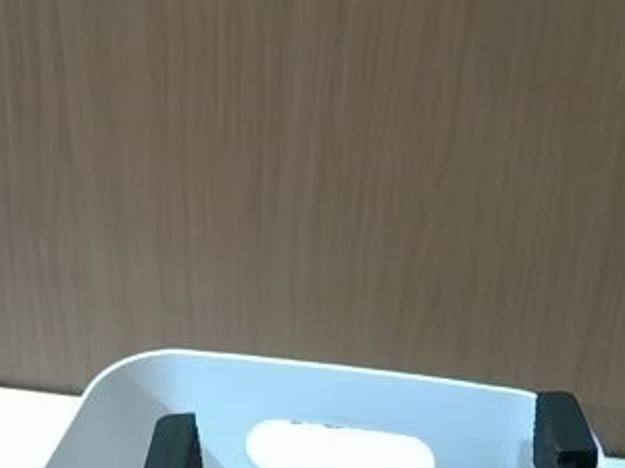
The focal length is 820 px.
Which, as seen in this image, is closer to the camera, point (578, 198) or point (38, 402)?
point (578, 198)

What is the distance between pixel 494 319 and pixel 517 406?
3.93 inches

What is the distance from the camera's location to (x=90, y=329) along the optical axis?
465 mm

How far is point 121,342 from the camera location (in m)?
0.466

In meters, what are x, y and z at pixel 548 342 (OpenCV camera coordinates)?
(0.124, 0.056, 0.430)

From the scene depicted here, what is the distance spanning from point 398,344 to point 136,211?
0.507 ft

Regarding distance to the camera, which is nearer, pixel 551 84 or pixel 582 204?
pixel 551 84

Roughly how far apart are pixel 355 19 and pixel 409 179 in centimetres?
8.3

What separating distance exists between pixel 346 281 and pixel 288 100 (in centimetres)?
10.2

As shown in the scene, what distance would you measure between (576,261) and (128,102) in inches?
9.14

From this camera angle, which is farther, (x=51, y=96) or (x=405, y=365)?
(x=405, y=365)

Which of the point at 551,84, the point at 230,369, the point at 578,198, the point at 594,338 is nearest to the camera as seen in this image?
the point at 230,369

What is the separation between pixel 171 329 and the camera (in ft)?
1.502

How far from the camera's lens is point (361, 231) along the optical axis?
0.412 m

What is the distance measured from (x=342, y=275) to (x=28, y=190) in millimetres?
166

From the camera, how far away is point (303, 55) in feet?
1.213

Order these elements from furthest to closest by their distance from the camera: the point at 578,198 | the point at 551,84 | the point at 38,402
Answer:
the point at 38,402, the point at 578,198, the point at 551,84

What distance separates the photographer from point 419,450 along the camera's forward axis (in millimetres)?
394

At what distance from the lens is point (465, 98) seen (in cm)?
37.0

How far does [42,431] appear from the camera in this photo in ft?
1.521

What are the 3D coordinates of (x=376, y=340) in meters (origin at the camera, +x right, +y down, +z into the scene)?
(0.034, 0.056, 0.443)

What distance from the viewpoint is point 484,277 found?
0.416 metres

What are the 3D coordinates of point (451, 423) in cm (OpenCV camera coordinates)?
(5.7, 7.7, 33.7)
